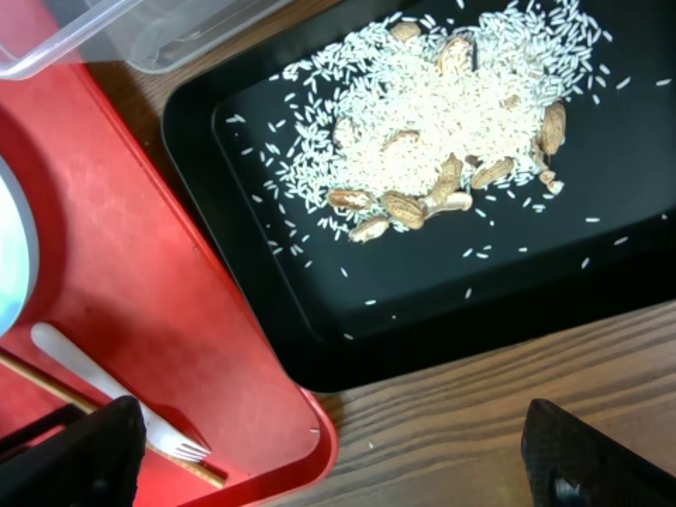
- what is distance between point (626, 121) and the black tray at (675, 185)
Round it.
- 2 inches or so.
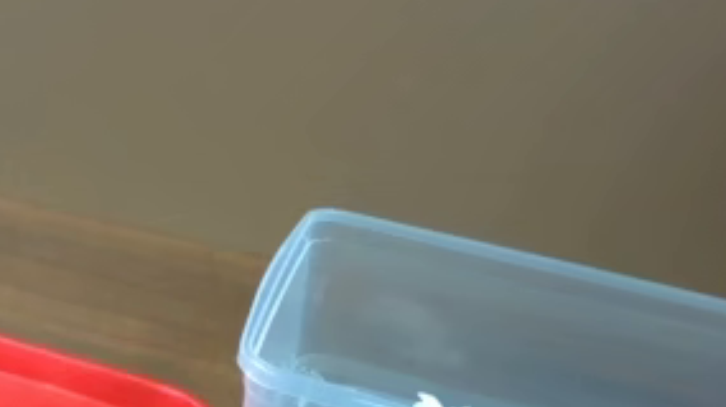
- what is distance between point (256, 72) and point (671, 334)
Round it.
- 12 inches or so.
